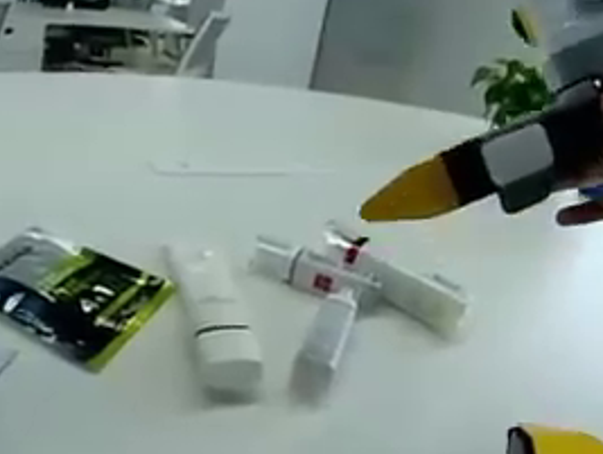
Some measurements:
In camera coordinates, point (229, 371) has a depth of 0.297 m.
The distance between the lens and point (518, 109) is 1.007 m.
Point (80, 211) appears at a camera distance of 0.464 m.
